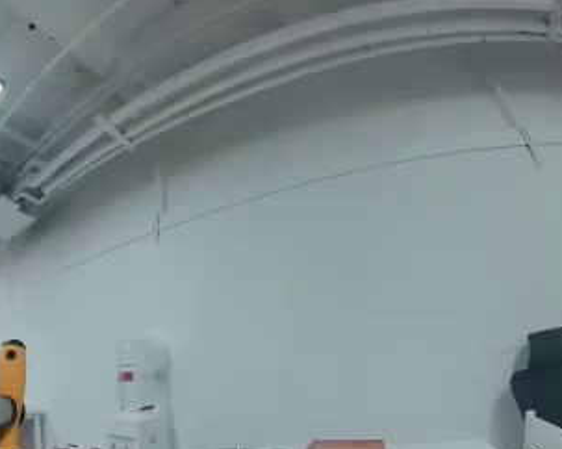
Estimate depth: the point at (112, 310). Depth: 185 centimetres.
Find the distance between the point at (106, 221) and the camera. About 230 centimetres.
For this image, determine the depth of the point at (166, 75). The depth is 242 centimetres.
Measure the straight-line distance from the point at (143, 206) to the point at (63, 353). About 152 centimetres, straight-line.
Let me check the distance from the point at (106, 221) to the point at (112, 310). They're about 87 centimetres apart.
